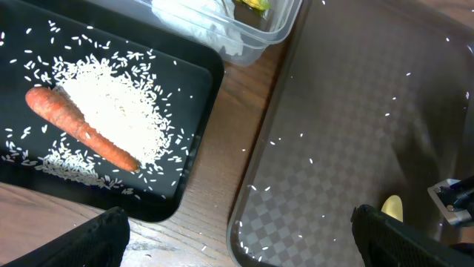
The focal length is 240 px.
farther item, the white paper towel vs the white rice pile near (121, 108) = the white rice pile
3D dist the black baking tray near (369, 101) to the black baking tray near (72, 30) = 37.3 centimetres
